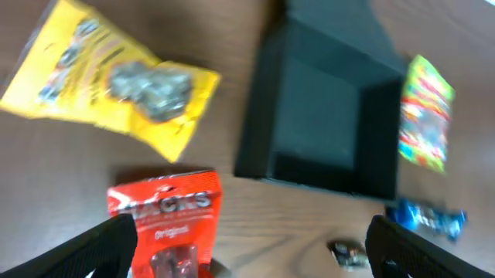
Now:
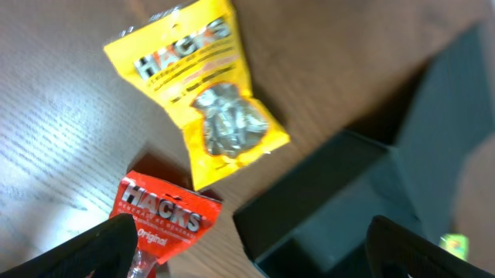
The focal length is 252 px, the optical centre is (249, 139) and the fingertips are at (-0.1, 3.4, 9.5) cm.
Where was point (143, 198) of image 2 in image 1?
[141, 210]
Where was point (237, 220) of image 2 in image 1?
[240, 173]
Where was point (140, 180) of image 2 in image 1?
[125, 195]
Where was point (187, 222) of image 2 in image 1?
[196, 203]
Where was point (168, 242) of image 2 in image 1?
[190, 227]
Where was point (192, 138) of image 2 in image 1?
[136, 126]
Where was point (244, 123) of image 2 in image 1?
[169, 85]
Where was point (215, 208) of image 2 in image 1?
[211, 177]
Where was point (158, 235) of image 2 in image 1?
[176, 227]
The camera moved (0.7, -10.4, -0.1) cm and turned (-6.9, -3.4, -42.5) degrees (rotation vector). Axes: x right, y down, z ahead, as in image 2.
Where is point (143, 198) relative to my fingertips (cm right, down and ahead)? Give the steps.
In image 1: (141, 210)
Lens distortion: small
Corrected for the turn = (141, 210) rotated by (6.9, 3.4, 42.5) degrees = (150, 97)
Shift in y = 97 - 198 = -101 px
Pixels from centre = 97 - 139 = -42 px
Depth = (focal length · move down - pixels from centre · move ahead) / shift = (252 · (-10.4) - (-42) · (-0.1)) / (-101) = (-2620.8 - 4.2) / (-101) = -2625 / (-101) = 26.0 cm
Right of the camera ≈ -11.0 cm
Down from the camera ≈ 6.2 cm
Offset = (right, down, depth) - fingertips = (-11.0, 6.2, 26.0) - (-0.1, 3.4, 9.5) = (-10.9, 2.8, 16.5) cm
Between the fingers? no
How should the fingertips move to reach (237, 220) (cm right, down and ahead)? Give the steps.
In image 1: (240, 173)
Lens distortion: small
Corrected for the turn = (240, 173) rotated by (6.9, 3.4, 42.5) degrees = (244, 136)
Shift in y = 136 - 220 = -84 px
Pixels from centre = 136 - 139 = -3 px
Depth = (focal length · move down - pixels from centre · move ahead) / shift = (252 · (-10.4) - (-3) · (-0.1)) / (-84) = (-2620.8 - 0.3) / (-84) = -2621.1 / (-84) = 31.2 cm
Right of the camera = (x - centre x) · depth / focal length = (237 - 249) · 31.2 / 252 = -1.5 cm
Down from the camera = (y - centre y) · depth / focal length = (220 - 139) · 31.2 / 252 = 10.0 cm
Offset = (right, down, depth) - fingertips = (-1.5, 10.0, 31.2) - (-0.1, 3.4, 9.5) = (-1.4, 6.6, 21.7) cm
Between the fingers? no
